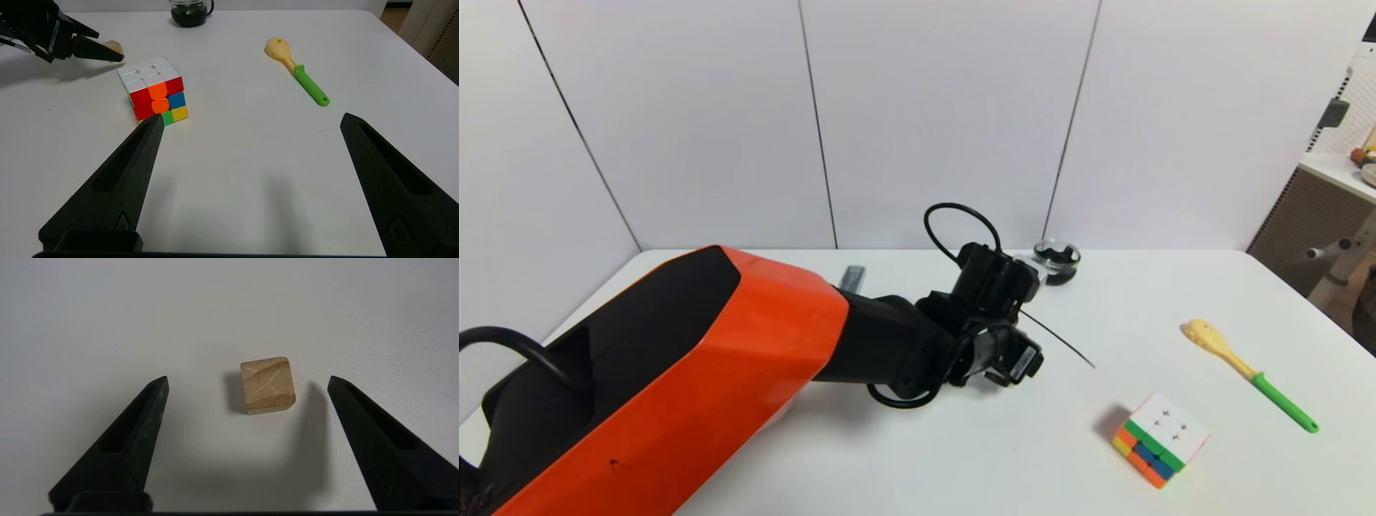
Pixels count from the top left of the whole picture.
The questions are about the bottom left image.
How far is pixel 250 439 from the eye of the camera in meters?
0.14

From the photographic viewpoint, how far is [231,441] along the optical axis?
13.9cm

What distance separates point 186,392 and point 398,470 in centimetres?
11.4

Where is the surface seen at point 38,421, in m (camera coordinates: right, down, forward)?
(-0.132, 0.023, 0.158)

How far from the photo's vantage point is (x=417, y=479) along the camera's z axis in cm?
6.6

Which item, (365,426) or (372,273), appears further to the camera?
(372,273)

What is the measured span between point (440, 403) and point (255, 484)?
4.49 inches

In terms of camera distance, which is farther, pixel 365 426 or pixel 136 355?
pixel 136 355

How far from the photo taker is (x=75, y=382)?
16.1 centimetres

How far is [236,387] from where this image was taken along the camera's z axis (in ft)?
0.48

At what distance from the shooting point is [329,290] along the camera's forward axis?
0.500 ft

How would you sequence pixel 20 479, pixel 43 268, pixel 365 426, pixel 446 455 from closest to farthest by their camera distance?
pixel 365 426
pixel 446 455
pixel 20 479
pixel 43 268

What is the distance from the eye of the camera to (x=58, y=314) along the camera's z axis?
0.578 feet

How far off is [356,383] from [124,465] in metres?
0.13

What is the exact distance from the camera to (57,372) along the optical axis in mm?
165

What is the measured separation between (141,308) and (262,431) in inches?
4.82

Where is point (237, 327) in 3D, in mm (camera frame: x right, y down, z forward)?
(6, -41, 155)
